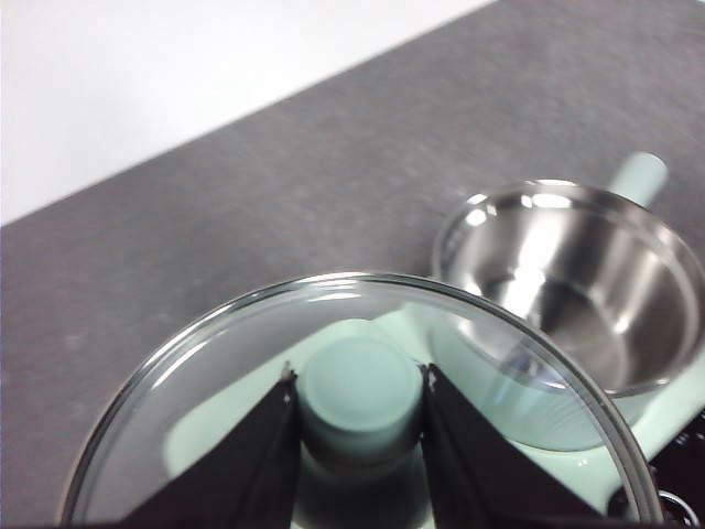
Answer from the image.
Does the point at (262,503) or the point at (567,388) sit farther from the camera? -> the point at (567,388)
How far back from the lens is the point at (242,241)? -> 20.4 inches
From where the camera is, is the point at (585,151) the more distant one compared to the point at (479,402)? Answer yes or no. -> yes
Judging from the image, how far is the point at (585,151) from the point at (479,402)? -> 19.0 inches
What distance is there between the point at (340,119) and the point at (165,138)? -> 8.4 inches
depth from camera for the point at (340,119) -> 24.9 inches
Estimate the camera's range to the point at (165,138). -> 24.0 inches
